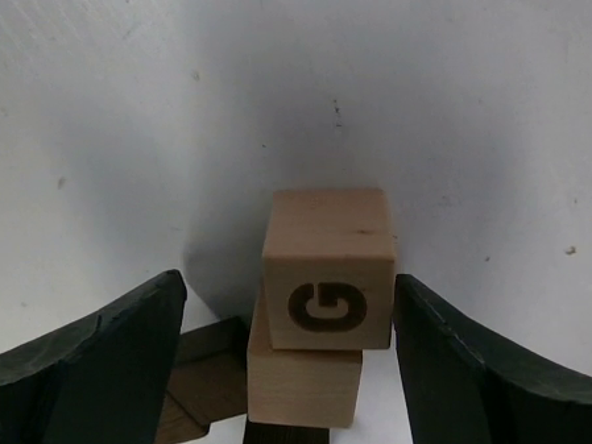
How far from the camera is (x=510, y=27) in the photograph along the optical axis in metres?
0.110

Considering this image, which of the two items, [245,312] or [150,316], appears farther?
[245,312]

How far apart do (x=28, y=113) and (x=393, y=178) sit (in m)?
0.093

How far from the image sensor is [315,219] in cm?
12.5

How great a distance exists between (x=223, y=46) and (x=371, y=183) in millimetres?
50

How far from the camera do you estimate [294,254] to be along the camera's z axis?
0.115m

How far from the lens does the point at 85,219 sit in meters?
0.147

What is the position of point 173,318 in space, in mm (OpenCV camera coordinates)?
(-33, 26, 140)

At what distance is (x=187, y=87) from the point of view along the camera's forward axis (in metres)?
0.123

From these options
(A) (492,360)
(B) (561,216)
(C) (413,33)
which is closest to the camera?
(A) (492,360)

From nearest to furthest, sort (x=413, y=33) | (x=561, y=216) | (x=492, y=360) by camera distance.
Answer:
(x=492, y=360) < (x=413, y=33) < (x=561, y=216)

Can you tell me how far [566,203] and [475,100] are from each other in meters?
0.040

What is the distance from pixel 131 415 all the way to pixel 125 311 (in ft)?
0.071

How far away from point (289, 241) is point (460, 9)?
0.205 ft

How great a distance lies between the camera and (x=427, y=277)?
151mm

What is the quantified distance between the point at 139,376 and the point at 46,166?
0.063 meters

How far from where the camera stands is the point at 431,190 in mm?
134

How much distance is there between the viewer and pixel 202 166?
0.443 ft

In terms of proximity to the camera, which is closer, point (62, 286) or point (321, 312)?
point (321, 312)

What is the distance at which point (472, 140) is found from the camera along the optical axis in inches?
4.94

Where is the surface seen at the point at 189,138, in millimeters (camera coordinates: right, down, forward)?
(-27, -21, 131)

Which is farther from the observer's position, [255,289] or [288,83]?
[255,289]

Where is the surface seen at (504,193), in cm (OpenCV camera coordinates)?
(5.4, -0.8, 13.3)
